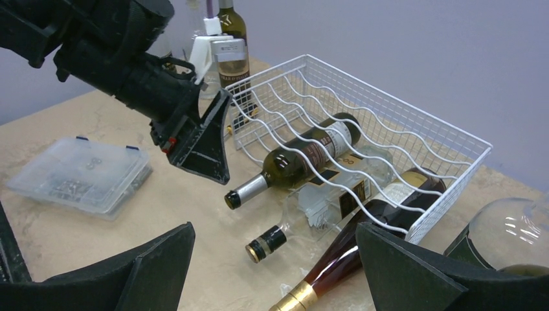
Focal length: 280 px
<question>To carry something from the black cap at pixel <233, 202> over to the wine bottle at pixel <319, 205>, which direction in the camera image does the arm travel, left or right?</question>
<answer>Right</answer>
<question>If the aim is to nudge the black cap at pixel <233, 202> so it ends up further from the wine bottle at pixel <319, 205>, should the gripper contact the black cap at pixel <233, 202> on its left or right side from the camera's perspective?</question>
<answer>Right</answer>
